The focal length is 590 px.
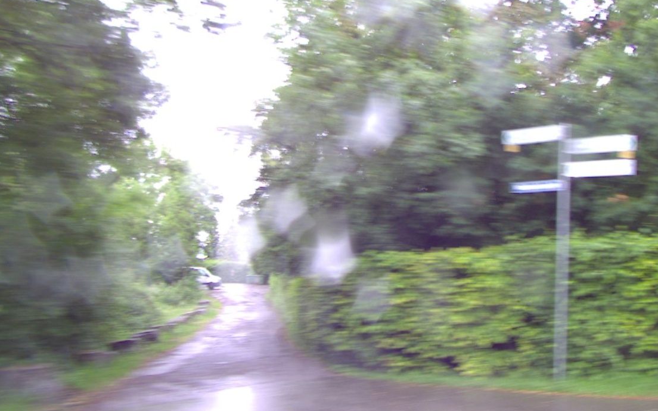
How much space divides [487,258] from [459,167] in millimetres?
2240

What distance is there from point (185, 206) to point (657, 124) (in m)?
39.3

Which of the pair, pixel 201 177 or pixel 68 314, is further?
pixel 201 177

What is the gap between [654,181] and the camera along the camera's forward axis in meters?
9.61

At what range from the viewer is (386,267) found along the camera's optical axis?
10638mm

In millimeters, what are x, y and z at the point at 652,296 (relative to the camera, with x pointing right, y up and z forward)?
(4671, -1272, 8410)

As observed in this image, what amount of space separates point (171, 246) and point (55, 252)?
32.3 metres

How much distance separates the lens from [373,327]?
34.3ft

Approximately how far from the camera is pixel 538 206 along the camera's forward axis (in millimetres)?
10591

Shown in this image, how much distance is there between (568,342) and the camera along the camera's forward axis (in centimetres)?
869

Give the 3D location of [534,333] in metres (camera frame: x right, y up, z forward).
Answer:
(3.16, -1.90, 8.90)

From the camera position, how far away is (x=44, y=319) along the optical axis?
11.9 m

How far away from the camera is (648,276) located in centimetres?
841

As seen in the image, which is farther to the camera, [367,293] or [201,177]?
[201,177]

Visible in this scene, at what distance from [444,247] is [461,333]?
2.36m

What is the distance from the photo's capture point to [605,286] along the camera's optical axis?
8611 mm

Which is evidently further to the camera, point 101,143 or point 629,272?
point 101,143

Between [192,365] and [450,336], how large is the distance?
213 inches

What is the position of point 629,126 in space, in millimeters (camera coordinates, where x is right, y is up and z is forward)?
(4137, 1035, 8227)

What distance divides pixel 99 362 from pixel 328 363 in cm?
435

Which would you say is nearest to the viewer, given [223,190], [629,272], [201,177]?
[629,272]

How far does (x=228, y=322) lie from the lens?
83.4 ft

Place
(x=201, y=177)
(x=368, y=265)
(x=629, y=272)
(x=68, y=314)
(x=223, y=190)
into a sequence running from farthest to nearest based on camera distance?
1. (x=223, y=190)
2. (x=201, y=177)
3. (x=68, y=314)
4. (x=368, y=265)
5. (x=629, y=272)
